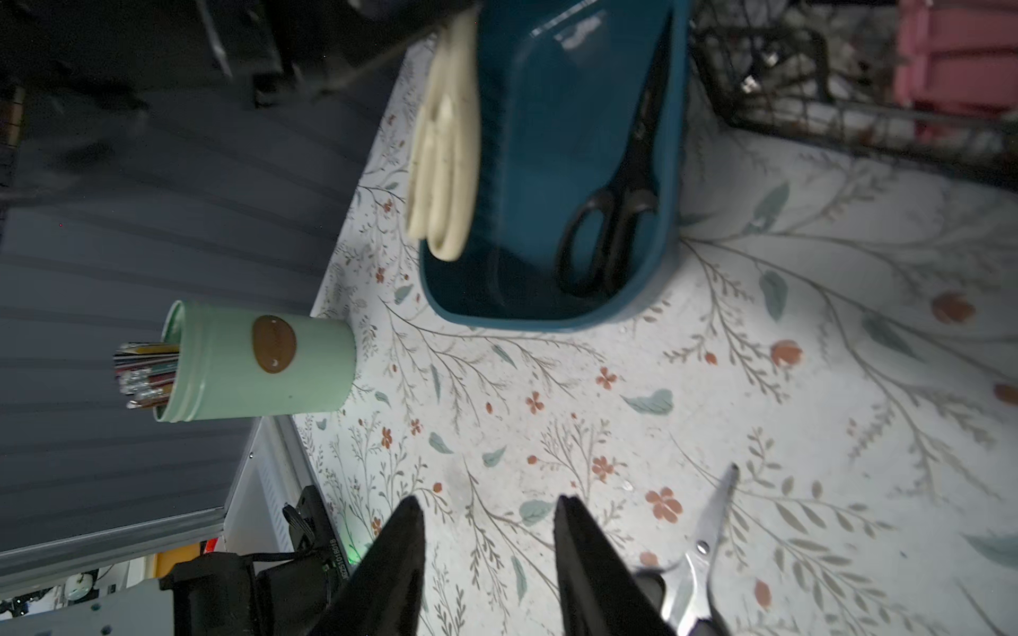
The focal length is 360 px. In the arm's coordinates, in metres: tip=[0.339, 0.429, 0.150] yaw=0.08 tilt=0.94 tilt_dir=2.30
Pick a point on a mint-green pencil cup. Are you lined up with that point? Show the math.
Mint-green pencil cup: at (260, 361)
Spot straight below the gripper: (654, 459)
Error right in the image ≈ -0.315 m
Error up in the image ≈ 0.061 m
Image right, in the arm's axes = (cos(yaw), sin(yaw)) = (cos(0.08), sin(0.08)) = (0.997, 0.080)
Image up, in the arm's axes = (-sin(yaw), cos(yaw)) = (-0.080, 0.997)
Move = error right · image right + error up · image up = -0.315 · (0.997, 0.080) + 0.061 · (-0.080, 0.997) = (-0.319, 0.036) m
Goal = tip + move = (0.339, 0.429) + (-0.319, 0.036) = (0.020, 0.465) m
Distance to move = √((-0.319)² + 0.036²) = 0.321 m
Lined up (within 0.02 m)? 0.321 ≥ 0.02, so no
